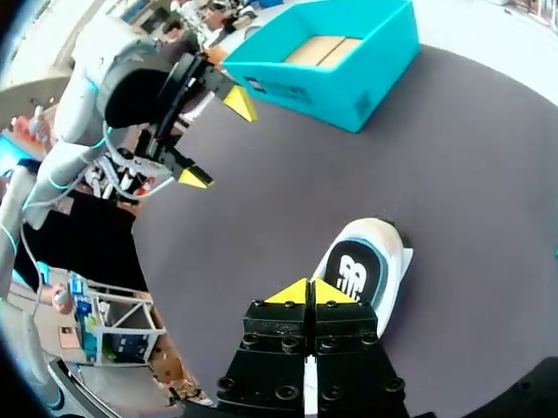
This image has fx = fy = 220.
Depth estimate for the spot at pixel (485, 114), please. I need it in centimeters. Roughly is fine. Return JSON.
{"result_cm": 21}
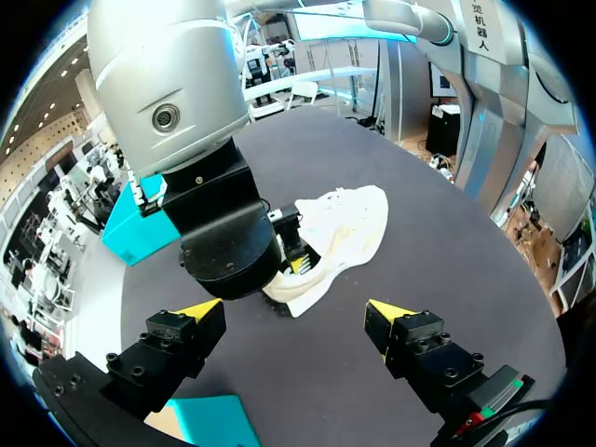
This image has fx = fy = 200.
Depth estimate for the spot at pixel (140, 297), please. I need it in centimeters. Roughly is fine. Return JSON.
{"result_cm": 37}
